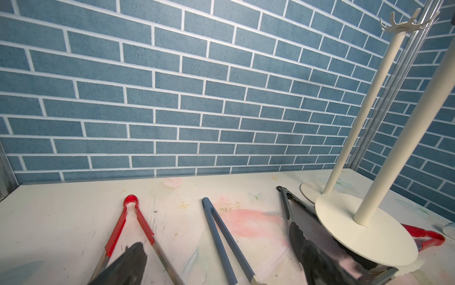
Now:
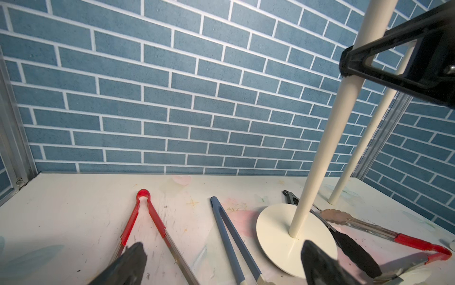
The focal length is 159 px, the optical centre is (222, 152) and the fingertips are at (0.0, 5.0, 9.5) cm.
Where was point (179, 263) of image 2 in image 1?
[169, 270]
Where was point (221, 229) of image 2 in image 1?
[213, 231]
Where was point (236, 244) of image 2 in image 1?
[229, 246]
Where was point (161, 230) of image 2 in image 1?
[149, 236]
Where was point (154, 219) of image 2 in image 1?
[142, 225]
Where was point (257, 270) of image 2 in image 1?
[250, 271]
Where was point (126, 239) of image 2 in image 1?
[112, 249]
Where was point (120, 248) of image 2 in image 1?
[104, 259]
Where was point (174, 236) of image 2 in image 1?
[164, 242]
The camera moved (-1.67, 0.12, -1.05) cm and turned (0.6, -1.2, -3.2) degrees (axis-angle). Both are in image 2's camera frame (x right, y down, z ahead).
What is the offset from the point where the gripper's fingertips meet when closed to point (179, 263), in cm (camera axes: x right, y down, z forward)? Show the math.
In image 1: (169, 270)
Lens distortion: small
Corrected for the turn = (169, 270) rotated by (-0.6, 1.2, 3.2) degrees = (166, 269)
Shift in x = 166 - 179 = -13 px
Pixels from centre = 166 - 222 = -56 px
Depth = (focal length * move right - pixels from centre * move ahead) / shift = (159 * (-1.67) - (-56) * (-1.05)) / (-13) = (-265.53 - 58.8) / (-13) = -324.33 / (-13) = 24.9 cm
Right of the camera: about -6.7 cm
Down from the camera: about 16.1 cm
From the fingertips = (right, down, depth) - fingertips = (-6.7, 16.1, 24.9) - (0.0, 5.0, 9.5) = (-6.7, 11.1, 15.4) cm
Between the fingers? no
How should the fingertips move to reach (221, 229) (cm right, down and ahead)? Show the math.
In image 1: (213, 231)
Lens distortion: small
Corrected for the turn = (213, 231) rotated by (-0.6, 1.2, 3.2) degrees = (212, 232)
Shift in x = 212 - 221 = -9 px, too small to triangulate
Depth by eye: about 31.3 cm
Right of the camera: about -0.1 cm
Down from the camera: about 14.1 cm
From the fingertips = (right, down, depth) - fingertips = (-0.1, 14.1, 31.3) - (0.0, 5.0, 9.5) = (-0.1, 9.1, 21.8) cm
Between the fingers? no
